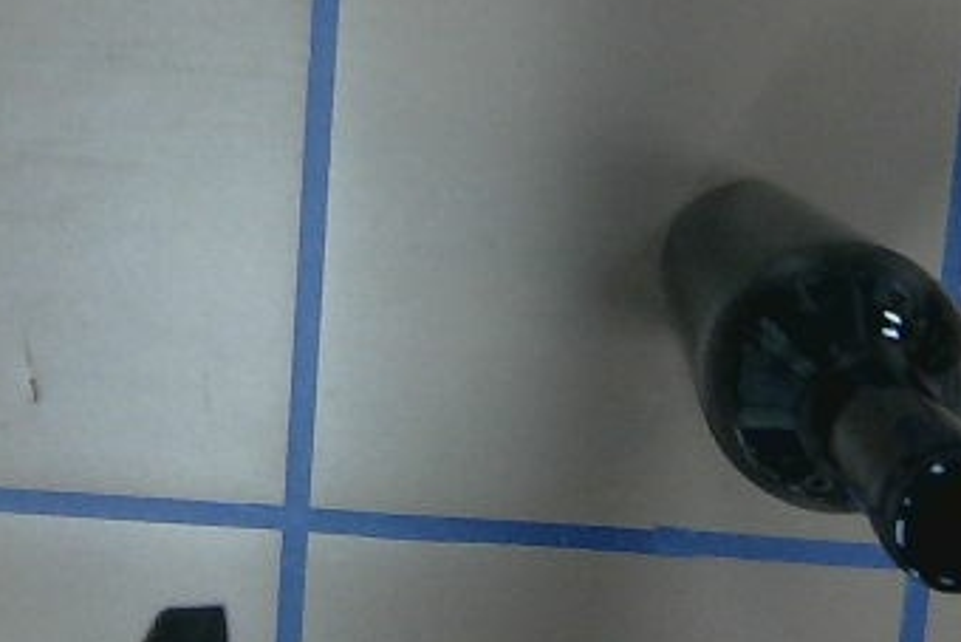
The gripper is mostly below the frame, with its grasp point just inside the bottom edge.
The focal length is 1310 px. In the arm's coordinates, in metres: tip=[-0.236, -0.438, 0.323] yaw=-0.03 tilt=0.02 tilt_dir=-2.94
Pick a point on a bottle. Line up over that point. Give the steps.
Bottle: pixel (835, 357)
Spot straight below the gripper: (570, 218)
Error right in the picture ≈ 0.061 m
Error up in the picture ≈ -0.008 m
Picture right, in the arm's axes = (cos(yaw), sin(yaw)) = (cos(-0.03), sin(-0.03)) = (1.000, -0.030)
Picture up, in the arm's axes = (-sin(yaw), cos(yaw)) = (0.030, 1.000)
Move = error right × picture right + error up × picture up = 0.061 × (1.000, -0.030) + (-0.008) × (0.030, 1.000) = (0.061, -0.010) m
New position = tip + move = (-0.236, -0.438) + (0.061, -0.010) = (-0.175, -0.448) m
Distance to move = √(0.061² + (-0.010)²) = 0.062 m
Lined up before moving (within 0.02 m)? 0.062 ≥ 0.02, so no
